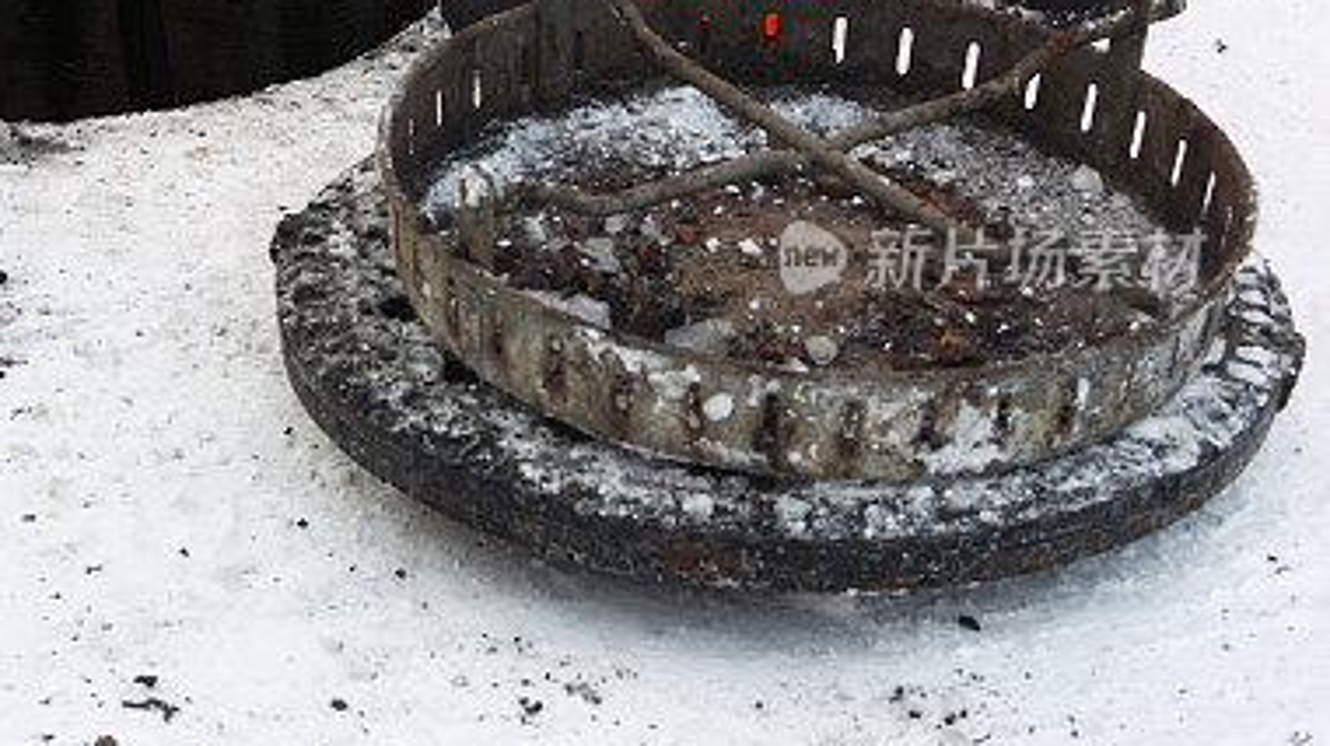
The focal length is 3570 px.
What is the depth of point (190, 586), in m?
2.14
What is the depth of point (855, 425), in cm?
208.0
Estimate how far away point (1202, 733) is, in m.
2.05
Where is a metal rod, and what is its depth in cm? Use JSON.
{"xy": [841, 138], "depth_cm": 231.7}
